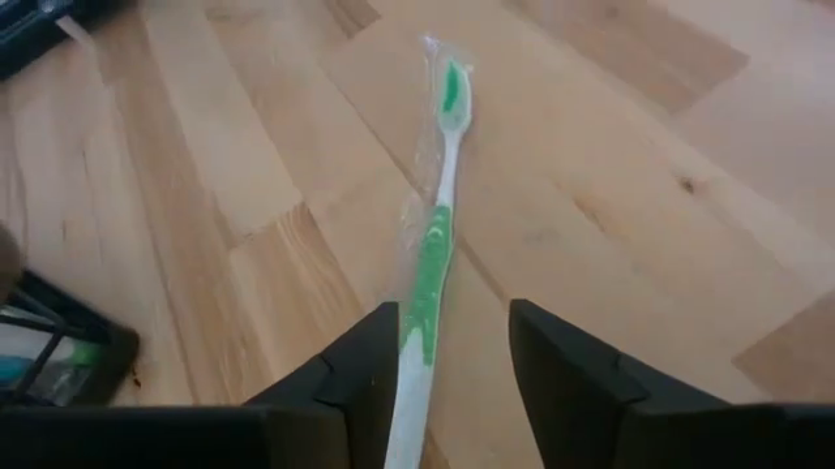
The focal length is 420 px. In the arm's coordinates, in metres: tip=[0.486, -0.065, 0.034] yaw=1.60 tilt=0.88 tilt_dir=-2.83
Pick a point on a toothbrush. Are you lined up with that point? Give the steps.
Toothbrush: at (419, 323)
Going straight down, the gripper lands at: (488, 347)
Error right in the picture ≈ -0.024 m
Error up in the picture ≈ 0.009 m
Picture right, in the arm's axes = (cos(yaw), sin(yaw)) = (cos(1.60), sin(1.60)) = (-0.029, 1.000)
Picture up, in the arm's axes = (-sin(yaw), cos(yaw)) = (-1.000, -0.029)
Move = error right × picture right + error up × picture up = -0.024 × (-0.029, 1.000) + 0.009 × (-1.000, -0.029) = (-0.008, -0.024) m
New position = tip + move = (0.486, -0.065) + (-0.008, -0.024) = (0.478, -0.089) m
Length of the move = √((-0.008)² + (-0.024)²) = 0.025 m
Lined up (within 0.02 m)? 0.025 ≥ 0.02, so no
